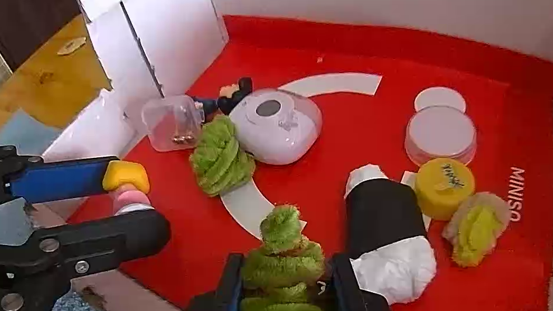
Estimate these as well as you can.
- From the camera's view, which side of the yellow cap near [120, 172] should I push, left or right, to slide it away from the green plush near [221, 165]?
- right
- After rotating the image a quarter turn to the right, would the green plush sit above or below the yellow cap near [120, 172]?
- below
